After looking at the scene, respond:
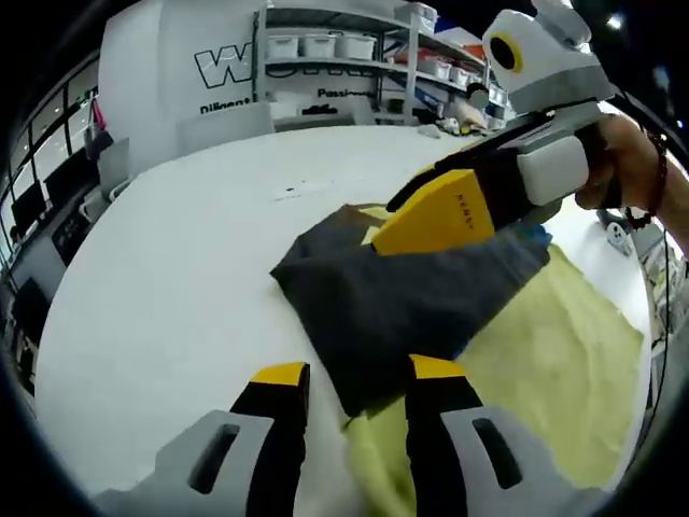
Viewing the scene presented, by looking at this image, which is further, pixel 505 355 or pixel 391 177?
pixel 391 177

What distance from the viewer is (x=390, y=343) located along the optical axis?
0.440ft

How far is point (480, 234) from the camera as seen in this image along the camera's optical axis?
0.08m

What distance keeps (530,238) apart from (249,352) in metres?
0.34

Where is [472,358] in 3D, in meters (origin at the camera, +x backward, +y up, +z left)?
(-0.129, -0.068, -0.084)

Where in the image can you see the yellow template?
[549, 366]

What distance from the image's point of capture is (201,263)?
0.20 m

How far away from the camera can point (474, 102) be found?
5.611 ft

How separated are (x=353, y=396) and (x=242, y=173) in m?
0.42

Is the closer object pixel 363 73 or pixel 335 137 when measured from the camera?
pixel 335 137

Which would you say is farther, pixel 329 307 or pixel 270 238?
pixel 270 238

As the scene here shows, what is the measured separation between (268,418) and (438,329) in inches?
4.90

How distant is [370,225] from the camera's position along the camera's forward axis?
0.24 meters

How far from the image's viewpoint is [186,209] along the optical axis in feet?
0.94

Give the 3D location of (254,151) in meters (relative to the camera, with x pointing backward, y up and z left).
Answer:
(-0.533, 0.291, 0.258)

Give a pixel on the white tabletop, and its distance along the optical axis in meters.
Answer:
(162, 269), 0.185 meters

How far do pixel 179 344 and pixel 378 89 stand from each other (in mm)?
3095

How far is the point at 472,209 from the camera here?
80 mm

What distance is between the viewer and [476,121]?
164.2 centimetres

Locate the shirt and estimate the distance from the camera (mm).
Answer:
[399, 307], 158 mm
